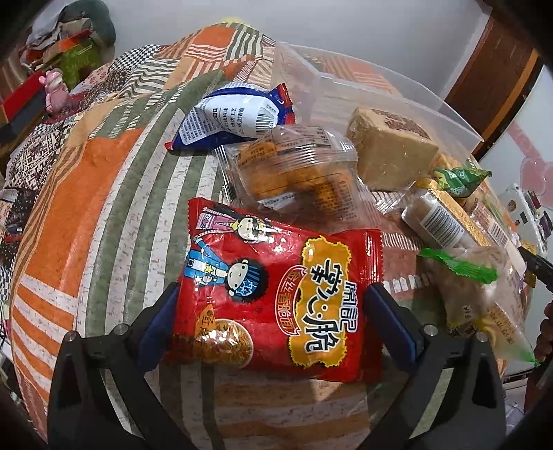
Is the blue-white packet at pixel (235, 118) less than 10 cm away from where the picture was taken? Answer yes or no.
Answer:
no
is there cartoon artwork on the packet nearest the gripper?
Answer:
yes, cartoon figures
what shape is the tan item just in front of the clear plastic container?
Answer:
roughly a rectangular block
What's the depth to the point at (150, 386) in centimeters? Just the number.
Answer:
7.1
Please estimate how far the point at (420, 177) lies from the blue-white packet at pixel (235, 118). Measure in centimeters. Just the number.
Answer:
16.2
Need the farther of the red noodle-snack bag at pixel (263, 249) and the tan cake block at pixel (387, 149) from the camera.
Answer:
tan cake block
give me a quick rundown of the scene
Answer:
Several packaged items, mostly snack-like packets, are clustered on a striped cloth, with a red one right in front of the black gripper fingers. A clear plastic container sits behind them. There's assorted clutter at the upper left and part of another dark gripper-like device at the right edge.
